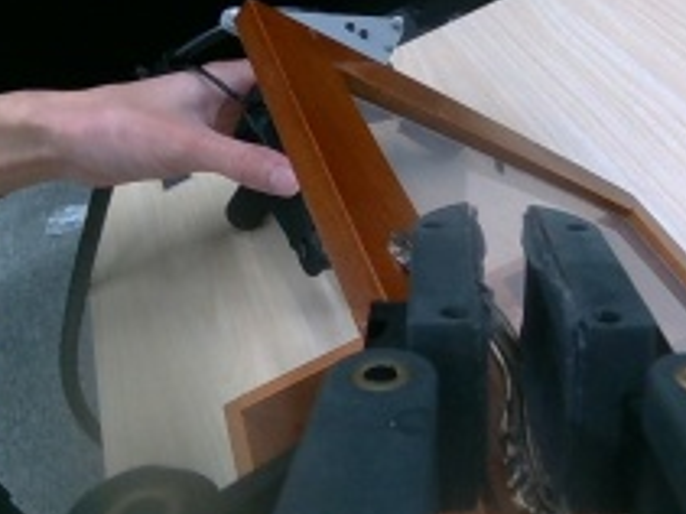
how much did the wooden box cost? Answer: Can't tell from the photo.
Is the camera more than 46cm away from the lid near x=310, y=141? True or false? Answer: False.
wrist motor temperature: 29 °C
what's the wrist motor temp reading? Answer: 29 °C
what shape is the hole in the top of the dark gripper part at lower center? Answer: The hole is round.
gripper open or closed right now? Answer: Open, gap between the jaws.
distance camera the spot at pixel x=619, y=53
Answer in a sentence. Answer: I'd estimate 44.6cm.
